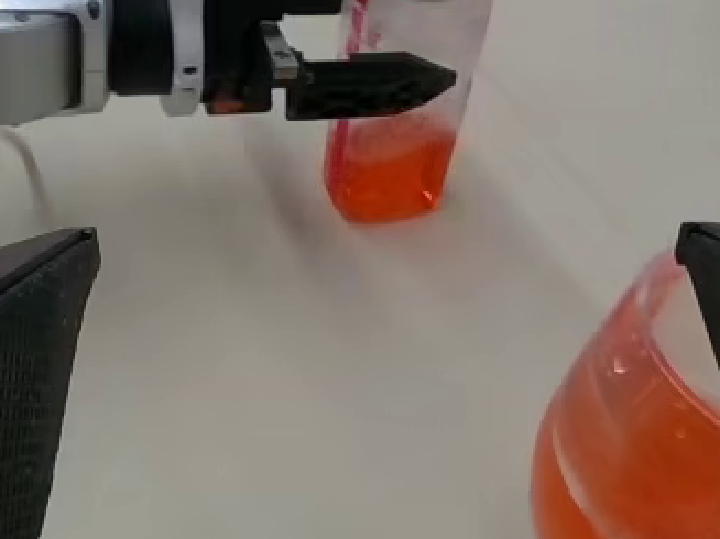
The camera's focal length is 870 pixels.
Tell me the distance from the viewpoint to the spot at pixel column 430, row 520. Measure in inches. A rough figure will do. 13 in.
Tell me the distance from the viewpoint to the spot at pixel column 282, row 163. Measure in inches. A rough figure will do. 18 in.
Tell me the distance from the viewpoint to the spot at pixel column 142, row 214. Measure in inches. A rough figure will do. 16 in.
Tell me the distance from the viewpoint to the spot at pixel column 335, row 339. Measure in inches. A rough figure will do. 15 in.
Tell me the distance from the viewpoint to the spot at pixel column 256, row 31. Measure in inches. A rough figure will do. 14 in.
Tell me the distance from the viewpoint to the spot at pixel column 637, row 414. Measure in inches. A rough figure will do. 7 in.
